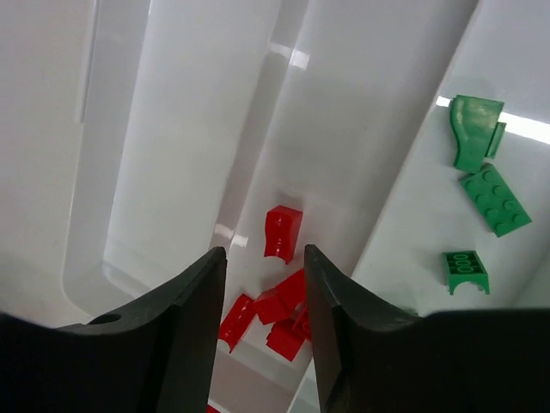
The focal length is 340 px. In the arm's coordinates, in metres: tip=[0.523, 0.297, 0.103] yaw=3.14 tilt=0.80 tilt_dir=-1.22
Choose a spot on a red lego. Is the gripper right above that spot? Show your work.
Red lego: at (284, 219)
Where the gripper would land: (297, 230)
Gap right in the picture ≈ -0.007 m
Gap up in the picture ≈ 0.006 m
Picture right, in the arm's axes = (cos(yaw), sin(yaw)) = (cos(3.14), sin(3.14)) = (-1.000, 0.002)
Picture up, in the arm's axes = (-sin(yaw), cos(yaw)) = (-0.002, -1.000)
Move = gap right × picture right + gap up × picture up = -0.007 × (-1.000, 0.002) + 0.006 × (-0.002, -1.000) = (0.007, -0.006) m
Target = tip + move = (0.523, 0.297) + (0.007, -0.006) = (0.530, 0.291) m
Distance to move = √(0.007² + (-0.006)²) = 0.009 m
Lined up (within 0.02 m)? 0.009 < 0.02, so yes
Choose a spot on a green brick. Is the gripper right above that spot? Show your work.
Green brick: at (501, 210)
Where the gripper would land: (297, 230)
Gap right in the picture ≈ 0.101 m
Gap up in the picture ≈ 0.016 m
Picture right, in the arm's axes = (cos(yaw), sin(yaw)) = (cos(3.14), sin(3.14)) = (-1.000, 0.002)
Picture up, in the arm's axes = (-sin(yaw), cos(yaw)) = (-0.002, -1.000)
Move = gap right × picture right + gap up × picture up = 0.101 × (-1.000, 0.002) + 0.016 × (-0.002, -1.000) = (-0.101, -0.016) m
Target = tip + move = (0.523, 0.297) + (-0.101, -0.016) = (0.422, 0.281) m
Distance to move = √((-0.101)² + (-0.016)²) = 0.102 m
Lined up (within 0.02 m)? 0.102 ≥ 0.02, so no
